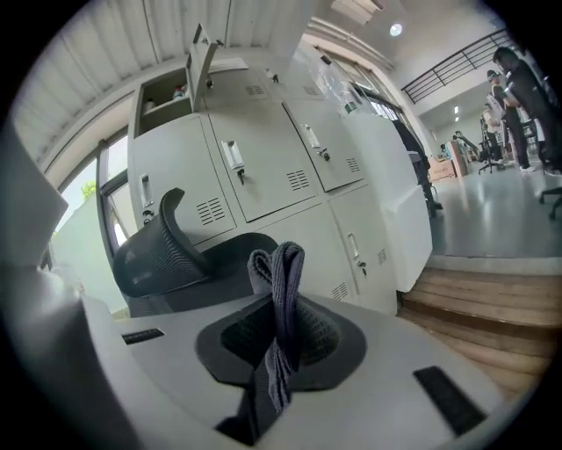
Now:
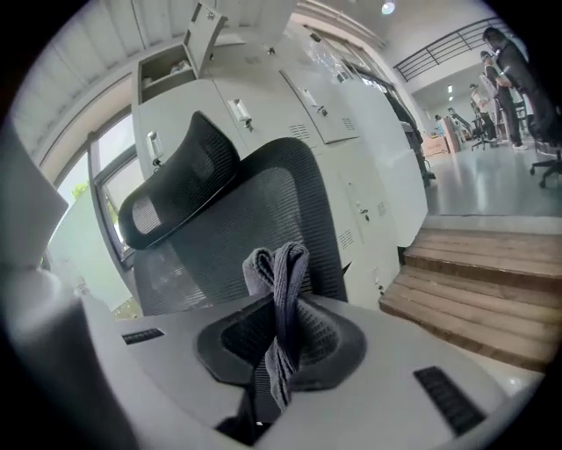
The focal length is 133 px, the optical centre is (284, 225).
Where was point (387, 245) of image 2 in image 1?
[384, 295]
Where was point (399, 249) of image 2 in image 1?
[398, 293]
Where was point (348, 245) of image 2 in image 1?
[341, 298]
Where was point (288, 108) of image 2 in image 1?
[287, 151]
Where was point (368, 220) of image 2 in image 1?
[365, 273]
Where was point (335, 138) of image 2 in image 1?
[336, 184]
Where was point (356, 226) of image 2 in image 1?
[352, 278]
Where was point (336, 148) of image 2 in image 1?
[338, 196]
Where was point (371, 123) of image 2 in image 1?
[377, 161]
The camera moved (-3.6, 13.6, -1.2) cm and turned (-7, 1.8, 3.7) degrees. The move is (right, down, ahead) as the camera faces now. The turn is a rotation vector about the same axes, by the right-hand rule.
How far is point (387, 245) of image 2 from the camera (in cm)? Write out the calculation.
Match in image 1: (384, 295)
Lens distortion: too large to triangulate
Depth: about 63.1 cm
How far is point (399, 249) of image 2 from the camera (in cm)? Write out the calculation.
Match in image 1: (398, 293)
Lens distortion: too large to triangulate
Depth: about 69.4 cm
